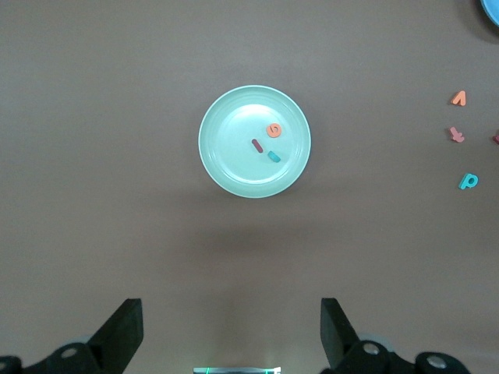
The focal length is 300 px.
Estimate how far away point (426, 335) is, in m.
0.642
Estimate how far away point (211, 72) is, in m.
0.529
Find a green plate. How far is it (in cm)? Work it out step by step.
Location: (238, 118)
Edge pixels: (199, 141), (310, 141)
Span in pixels = 310 - 199 = 111 px
Actual span ≈ 19.6 cm
Depth = focal length × actual span / span in pixels = 300 × 19.6 / 111 = 53.0 cm
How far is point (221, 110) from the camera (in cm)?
53.1
